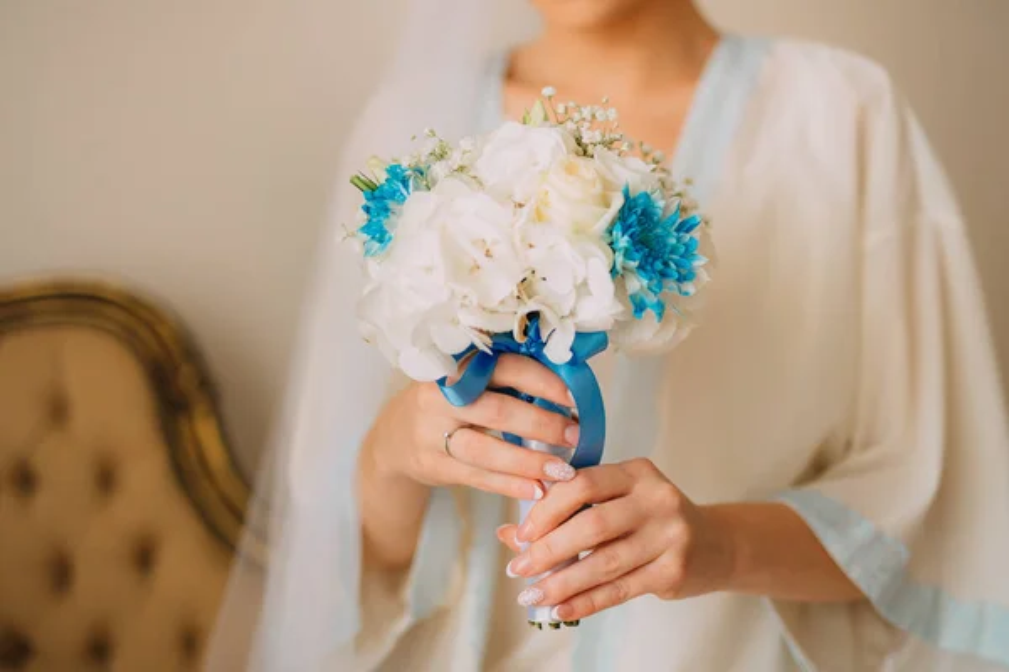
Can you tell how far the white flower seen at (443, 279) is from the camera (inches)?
31.2in
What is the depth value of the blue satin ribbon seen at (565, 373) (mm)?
843mm
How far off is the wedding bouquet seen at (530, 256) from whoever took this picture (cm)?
79.8cm
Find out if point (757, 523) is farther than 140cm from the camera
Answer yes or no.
No
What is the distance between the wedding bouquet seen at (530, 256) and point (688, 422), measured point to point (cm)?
31.3cm
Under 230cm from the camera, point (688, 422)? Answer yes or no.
Yes
